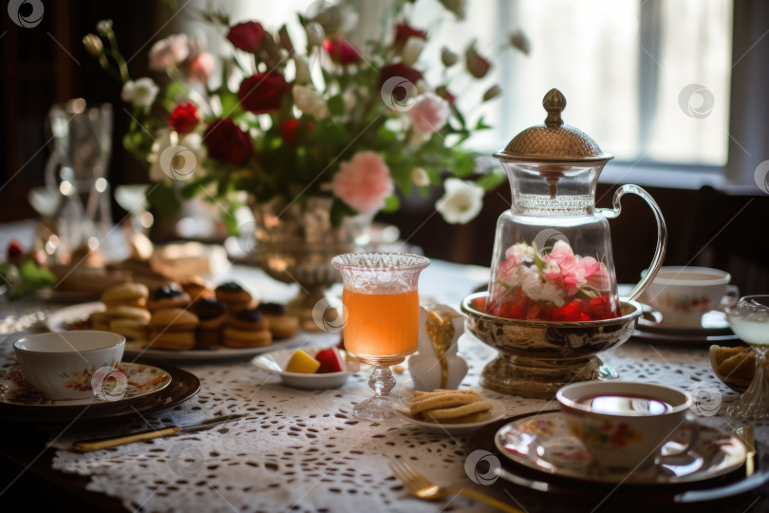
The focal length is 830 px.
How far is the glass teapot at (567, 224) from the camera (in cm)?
116.6
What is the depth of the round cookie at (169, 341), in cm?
135.1
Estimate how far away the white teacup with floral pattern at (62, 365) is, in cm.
105.5
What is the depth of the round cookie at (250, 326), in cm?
137.8
